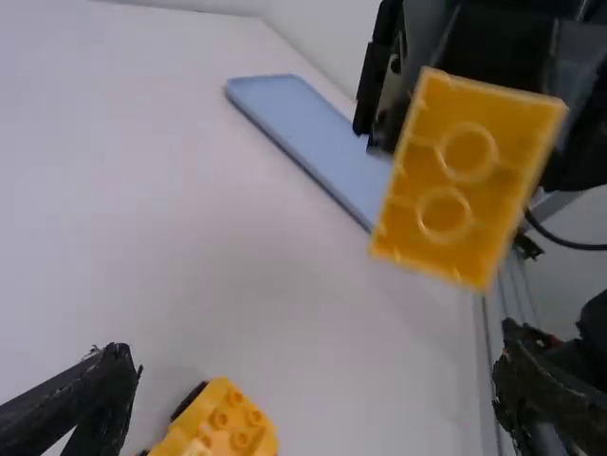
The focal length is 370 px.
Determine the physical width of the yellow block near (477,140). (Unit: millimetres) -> roughly 33 millimetres
